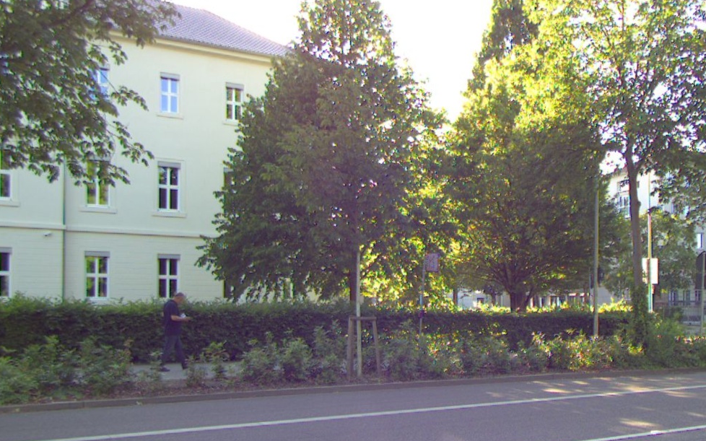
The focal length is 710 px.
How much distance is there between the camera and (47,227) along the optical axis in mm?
30797

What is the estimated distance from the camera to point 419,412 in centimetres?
946

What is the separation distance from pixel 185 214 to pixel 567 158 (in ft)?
61.3

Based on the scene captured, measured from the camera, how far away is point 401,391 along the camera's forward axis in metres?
12.2

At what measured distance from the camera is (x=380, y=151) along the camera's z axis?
46.5 feet

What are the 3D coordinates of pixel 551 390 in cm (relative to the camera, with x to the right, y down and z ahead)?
(351, 287, 1217)

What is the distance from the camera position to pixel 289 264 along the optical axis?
23.8 m

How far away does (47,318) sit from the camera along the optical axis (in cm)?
1686

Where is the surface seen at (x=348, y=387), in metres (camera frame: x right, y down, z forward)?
(-0.08, 2.96, 12.95)

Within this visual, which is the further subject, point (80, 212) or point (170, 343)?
point (80, 212)

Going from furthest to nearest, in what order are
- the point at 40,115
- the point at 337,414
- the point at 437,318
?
1. the point at 437,318
2. the point at 40,115
3. the point at 337,414

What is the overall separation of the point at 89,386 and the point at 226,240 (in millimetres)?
11958

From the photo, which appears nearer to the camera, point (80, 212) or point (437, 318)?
point (437, 318)

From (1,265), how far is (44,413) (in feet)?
73.7

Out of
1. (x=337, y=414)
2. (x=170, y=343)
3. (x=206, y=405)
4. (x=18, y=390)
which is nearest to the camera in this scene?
(x=337, y=414)

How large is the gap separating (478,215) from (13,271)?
19.1m

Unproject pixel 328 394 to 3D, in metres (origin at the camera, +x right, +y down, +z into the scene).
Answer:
(-0.42, 2.85, 11.96)

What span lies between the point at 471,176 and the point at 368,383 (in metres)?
14.4

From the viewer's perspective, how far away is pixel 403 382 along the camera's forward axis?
13.8 m

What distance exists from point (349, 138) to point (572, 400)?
21.2 ft

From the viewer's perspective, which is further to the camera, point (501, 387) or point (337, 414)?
point (501, 387)

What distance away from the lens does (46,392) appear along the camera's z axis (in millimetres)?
11441

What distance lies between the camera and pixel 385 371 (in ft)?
48.2
